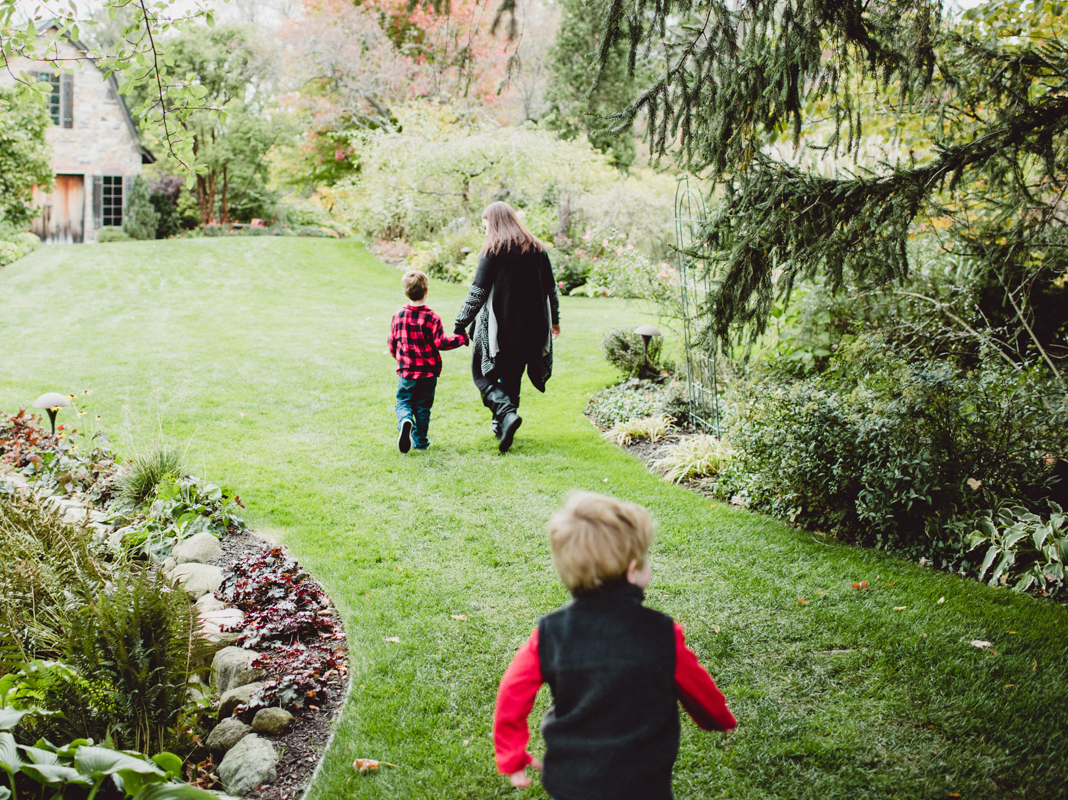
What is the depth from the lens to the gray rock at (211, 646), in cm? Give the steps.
Edges: (192, 643), (235, 643)
Physical span across the line of sight: about 18.8 cm
Span in pixels = 235 - 192 = 43 px
Focal length: about 810 px
Depth = focal length * physical span / span in pixels = 810 * 18.8 / 43 = 354.1 cm
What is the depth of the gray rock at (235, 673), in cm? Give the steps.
Edges: (212, 674), (259, 654)
Physical span across the line of sight: about 21.9 cm
Span in pixels = sqrt((259 - 212)^2 + (674 - 654)^2) = 51 px
Depth = focal length * physical span / span in pixels = 810 * 21.9 / 51 = 347.8 cm
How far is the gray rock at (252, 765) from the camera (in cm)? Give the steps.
Edges: (220, 778), (275, 749)
Physical span across the line of sight: about 22.5 cm
Span in pixels = sqrt((275 - 220)^2 + (778 - 749)^2) = 62 px
Depth = focal length * physical span / span in pixels = 810 * 22.5 / 62 = 294.0 cm
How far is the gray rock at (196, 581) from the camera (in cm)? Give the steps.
Edges: (169, 576), (223, 576)
Physical span across the line of sight: about 28.9 cm
Span in pixels = 223 - 169 = 54 px
Depth = focal length * physical span / span in pixels = 810 * 28.9 / 54 = 433.5 cm
